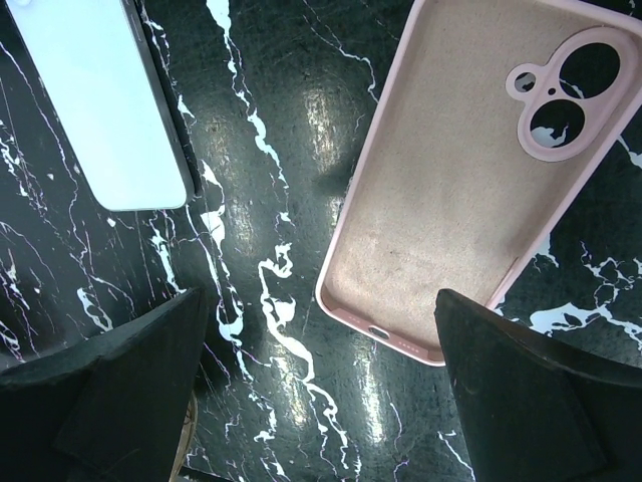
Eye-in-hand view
### Estimate how far point (26,323) lies from point (291,366) in the physical scene. Give it in cm.
Approximately 27 centimeters

### Estimate how far point (158,453) lies from point (113,291) in the physical scene. Give it in cm.
Approximately 21 centimeters

### Estimate how far point (75,260) lies from point (447,20) in the physical scene. Give it in cm.
Approximately 28 centimeters

